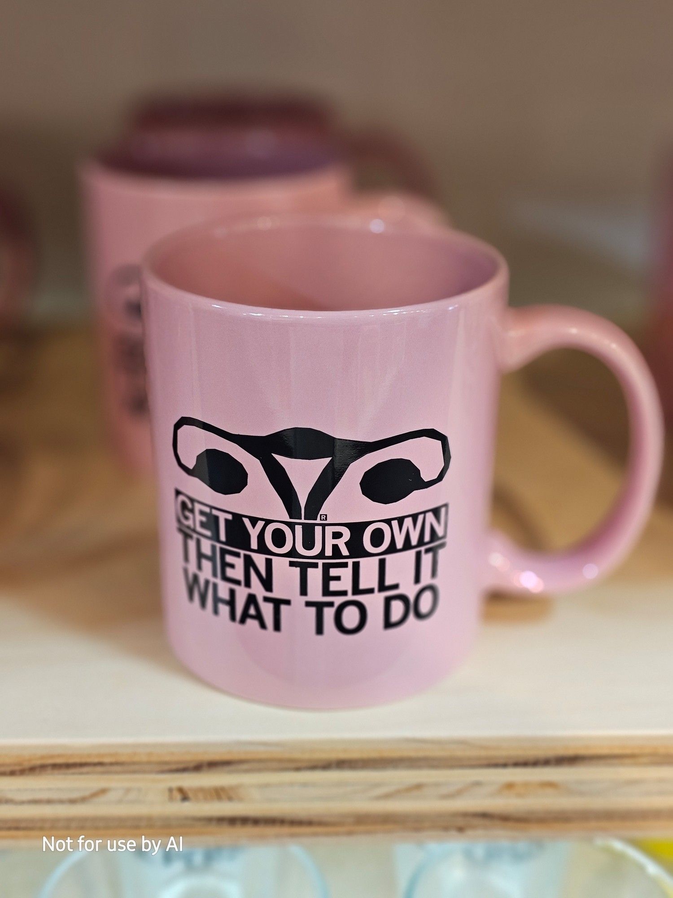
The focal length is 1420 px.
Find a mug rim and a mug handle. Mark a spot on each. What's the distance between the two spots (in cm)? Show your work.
Mug rim: at (321, 222), depth ~ 34.0 cm
Mug handle: at (640, 464), depth ~ 32.8 cm
Difference across the image ~ 9.4 cm
Depth difference = 34.0 - 32.8 = 1.2 cm
Total distance = sqrt(difference across the image**2 + depth difference**2) = sqrt(9.4**2 + 1.2**2) = 9.5 cm
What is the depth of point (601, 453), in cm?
41.9
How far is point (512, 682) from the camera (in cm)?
32.0
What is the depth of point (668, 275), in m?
0.430
